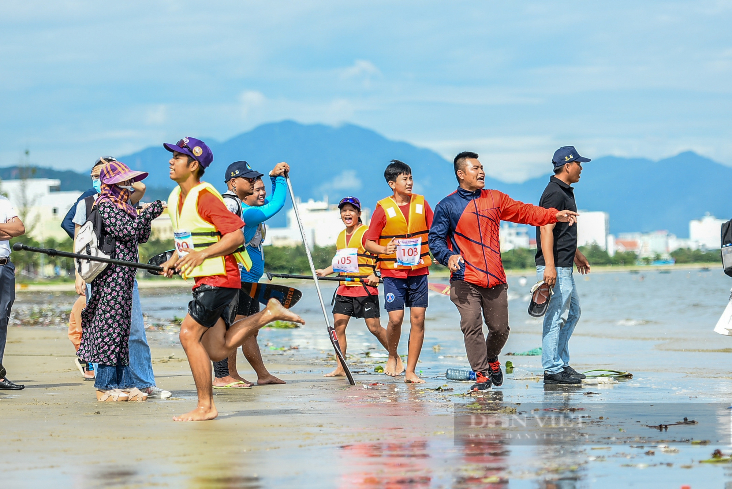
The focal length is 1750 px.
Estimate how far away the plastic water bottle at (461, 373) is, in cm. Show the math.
Opposite edges: (445, 373), (476, 376)
Real size ≈ 28.0 cm
Apparent size = sqrt((476 - 445)^2 + (376 - 373)^2) = 31 px
Distance = focal length * real size / apparent size = 1750 * 28.0 / 31 = 1580.6 cm
